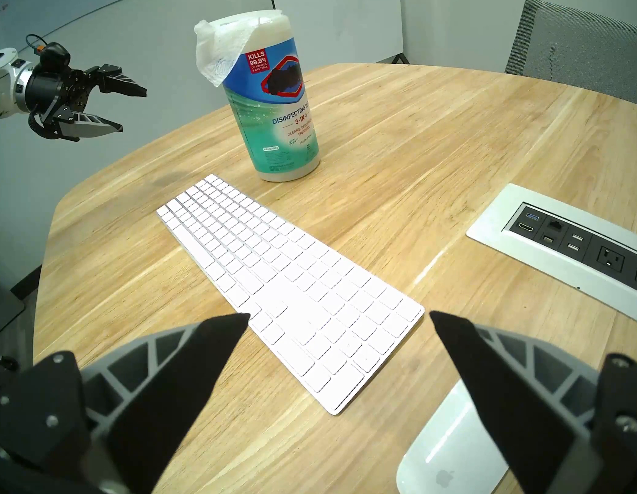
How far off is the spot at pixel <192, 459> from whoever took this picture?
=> around 20.8 cm
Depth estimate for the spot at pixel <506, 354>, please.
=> around 7.1 cm
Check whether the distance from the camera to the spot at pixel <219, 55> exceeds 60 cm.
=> no
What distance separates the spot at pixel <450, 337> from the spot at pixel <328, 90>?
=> around 78.0 cm
